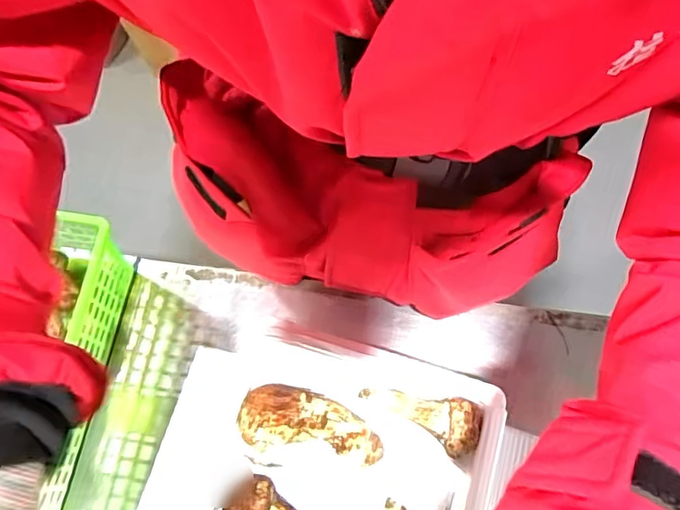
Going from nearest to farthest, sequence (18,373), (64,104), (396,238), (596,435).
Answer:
1. (596,435)
2. (18,373)
3. (64,104)
4. (396,238)

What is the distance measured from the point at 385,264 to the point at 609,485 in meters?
0.276

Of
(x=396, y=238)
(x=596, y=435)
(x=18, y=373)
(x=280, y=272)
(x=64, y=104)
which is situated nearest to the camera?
(x=596, y=435)

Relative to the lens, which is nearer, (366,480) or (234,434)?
(366,480)

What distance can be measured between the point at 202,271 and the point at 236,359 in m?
0.108

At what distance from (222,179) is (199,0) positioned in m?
0.227

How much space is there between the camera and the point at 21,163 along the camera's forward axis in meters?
0.292

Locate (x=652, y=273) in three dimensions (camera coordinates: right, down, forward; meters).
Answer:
(0.165, 0.010, 0.256)

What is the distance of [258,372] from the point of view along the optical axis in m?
0.590

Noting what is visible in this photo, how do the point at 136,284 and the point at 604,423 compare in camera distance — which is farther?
the point at 136,284

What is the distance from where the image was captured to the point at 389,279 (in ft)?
1.516

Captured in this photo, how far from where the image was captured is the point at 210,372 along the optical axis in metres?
0.576

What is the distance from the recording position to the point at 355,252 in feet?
1.438

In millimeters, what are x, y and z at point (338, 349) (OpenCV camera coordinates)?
(2, 82, 451)

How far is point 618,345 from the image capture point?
246mm

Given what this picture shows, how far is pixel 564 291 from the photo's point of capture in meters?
1.058

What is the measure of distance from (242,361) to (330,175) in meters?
0.287

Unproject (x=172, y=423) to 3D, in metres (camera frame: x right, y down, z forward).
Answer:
(-0.167, 0.173, 0.553)

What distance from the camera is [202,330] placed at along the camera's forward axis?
58.3cm

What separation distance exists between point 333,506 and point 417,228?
24.3 centimetres

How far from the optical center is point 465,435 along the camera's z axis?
1.319 ft

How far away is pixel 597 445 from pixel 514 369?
0.361 m
